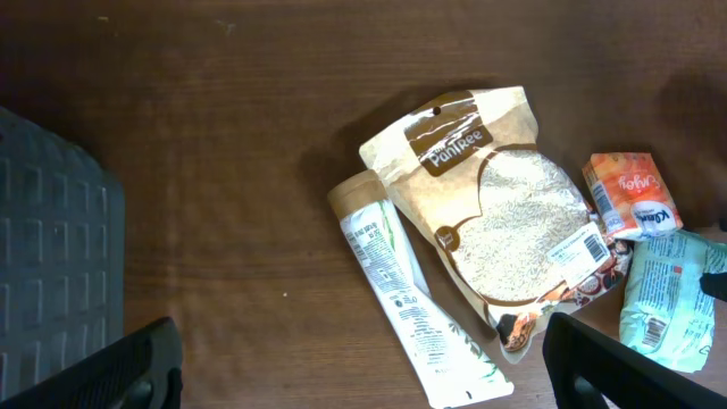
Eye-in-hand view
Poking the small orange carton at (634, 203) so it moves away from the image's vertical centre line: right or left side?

left

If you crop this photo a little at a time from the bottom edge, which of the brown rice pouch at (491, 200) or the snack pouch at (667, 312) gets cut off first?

the snack pouch

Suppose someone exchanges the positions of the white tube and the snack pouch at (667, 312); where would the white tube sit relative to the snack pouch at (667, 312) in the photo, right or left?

right

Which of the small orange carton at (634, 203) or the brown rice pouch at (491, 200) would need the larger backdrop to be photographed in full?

the brown rice pouch

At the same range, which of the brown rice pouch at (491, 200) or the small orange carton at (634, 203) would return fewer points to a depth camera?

the small orange carton

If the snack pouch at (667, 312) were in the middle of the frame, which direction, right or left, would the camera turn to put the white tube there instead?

left

